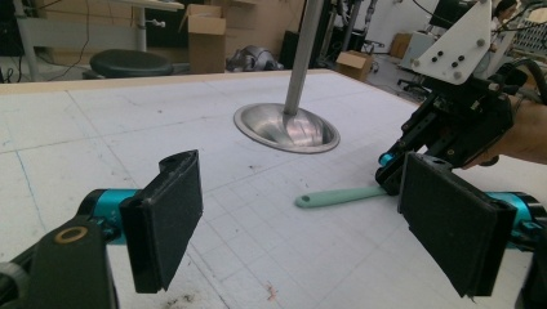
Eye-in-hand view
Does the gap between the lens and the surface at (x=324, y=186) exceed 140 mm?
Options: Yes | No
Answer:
Yes
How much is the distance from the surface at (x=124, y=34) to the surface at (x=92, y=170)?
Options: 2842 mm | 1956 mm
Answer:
1956 mm
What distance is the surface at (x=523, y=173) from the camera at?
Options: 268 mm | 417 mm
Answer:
417 mm
